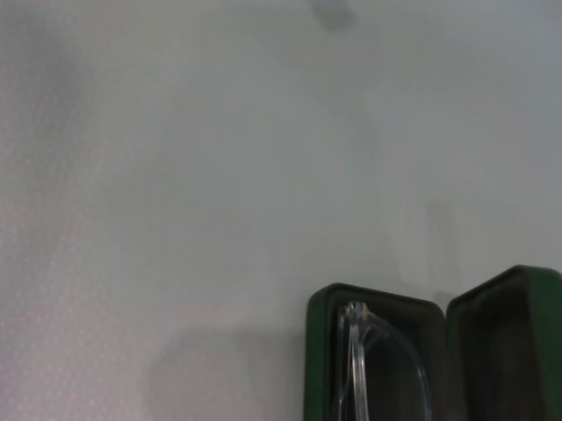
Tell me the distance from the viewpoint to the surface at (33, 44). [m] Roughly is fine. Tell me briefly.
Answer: The surface at (33, 44) lies at roughly 0.20 m from the camera.
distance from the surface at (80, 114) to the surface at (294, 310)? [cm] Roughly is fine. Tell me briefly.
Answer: The surface at (294, 310) lies at a distance from the surface at (80, 114) of about 11 cm.
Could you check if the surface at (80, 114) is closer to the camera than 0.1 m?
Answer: No.
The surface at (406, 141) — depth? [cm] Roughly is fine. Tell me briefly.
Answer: The surface at (406, 141) sits 28 cm from the camera.
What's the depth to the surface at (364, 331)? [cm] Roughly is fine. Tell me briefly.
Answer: From the lens, the surface at (364, 331) is about 20 cm away.
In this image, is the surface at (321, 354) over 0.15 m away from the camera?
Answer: Yes.
